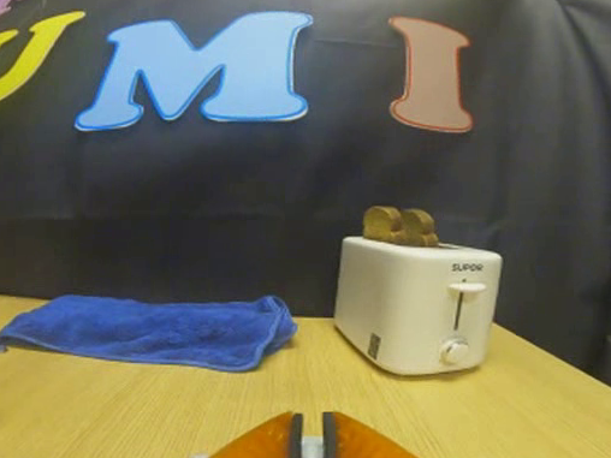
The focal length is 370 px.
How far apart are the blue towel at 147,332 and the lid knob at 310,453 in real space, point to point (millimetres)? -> roughly 360 millimetres
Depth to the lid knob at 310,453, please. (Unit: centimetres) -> roughly 9.4 centimetres
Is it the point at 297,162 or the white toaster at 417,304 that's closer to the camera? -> the white toaster at 417,304
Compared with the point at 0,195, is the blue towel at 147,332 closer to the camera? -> yes
